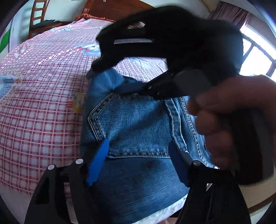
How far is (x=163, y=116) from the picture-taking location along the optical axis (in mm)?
163

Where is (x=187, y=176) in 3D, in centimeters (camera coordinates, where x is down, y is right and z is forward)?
(4.3, 3.4, 6.1)

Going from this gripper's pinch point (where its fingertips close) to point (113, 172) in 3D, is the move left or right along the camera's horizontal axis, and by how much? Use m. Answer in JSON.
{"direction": "left", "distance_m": 0.024}

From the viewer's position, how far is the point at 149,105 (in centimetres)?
16.1

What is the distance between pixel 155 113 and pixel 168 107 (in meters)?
0.027

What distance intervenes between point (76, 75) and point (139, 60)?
0.285 metres

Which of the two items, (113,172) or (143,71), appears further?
(143,71)

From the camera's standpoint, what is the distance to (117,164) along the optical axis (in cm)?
9.6

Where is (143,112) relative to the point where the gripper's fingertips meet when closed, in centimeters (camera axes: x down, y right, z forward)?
(-4.1, 0.7, 2.2)

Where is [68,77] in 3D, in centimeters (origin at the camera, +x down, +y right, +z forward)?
(-7.6, -13.7, 16.4)

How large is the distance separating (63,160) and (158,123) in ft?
0.455

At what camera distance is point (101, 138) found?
0.346 ft

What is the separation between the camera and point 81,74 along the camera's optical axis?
0.603ft

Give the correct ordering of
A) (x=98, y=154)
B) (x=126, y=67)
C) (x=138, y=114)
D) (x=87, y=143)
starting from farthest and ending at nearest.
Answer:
(x=126, y=67)
(x=138, y=114)
(x=87, y=143)
(x=98, y=154)

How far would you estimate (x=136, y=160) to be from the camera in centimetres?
10.5

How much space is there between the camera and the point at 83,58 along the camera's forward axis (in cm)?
22.7

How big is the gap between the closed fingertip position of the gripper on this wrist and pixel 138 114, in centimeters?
4.0

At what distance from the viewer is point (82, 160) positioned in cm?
6.6

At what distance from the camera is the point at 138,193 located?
0.267 feet

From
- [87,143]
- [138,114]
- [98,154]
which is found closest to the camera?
[98,154]

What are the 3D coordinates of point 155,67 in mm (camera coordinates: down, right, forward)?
(-211, 74, 426)

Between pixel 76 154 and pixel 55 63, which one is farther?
pixel 55 63

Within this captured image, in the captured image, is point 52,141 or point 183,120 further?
point 183,120

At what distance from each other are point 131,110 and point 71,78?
136 millimetres

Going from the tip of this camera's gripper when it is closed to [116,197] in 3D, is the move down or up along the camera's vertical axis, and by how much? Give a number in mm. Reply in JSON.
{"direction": "down", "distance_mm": 37}

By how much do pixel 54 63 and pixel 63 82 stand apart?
3.51 inches

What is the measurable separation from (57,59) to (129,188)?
304mm
